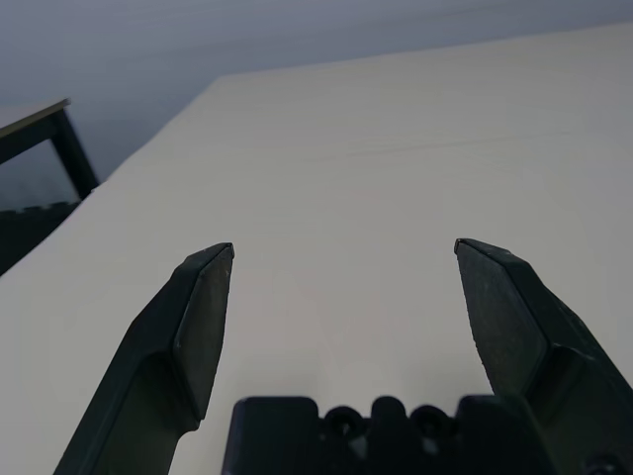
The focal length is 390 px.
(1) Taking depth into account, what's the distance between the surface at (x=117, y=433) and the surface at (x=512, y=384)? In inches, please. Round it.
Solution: 3 in
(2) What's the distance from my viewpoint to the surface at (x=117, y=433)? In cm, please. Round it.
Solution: 7 cm
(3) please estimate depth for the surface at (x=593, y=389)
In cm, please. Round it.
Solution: 7 cm
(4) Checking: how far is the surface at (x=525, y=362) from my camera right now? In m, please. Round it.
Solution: 0.09 m
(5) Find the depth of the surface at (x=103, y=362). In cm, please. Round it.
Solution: 23 cm
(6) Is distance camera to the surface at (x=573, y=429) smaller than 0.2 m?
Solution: Yep
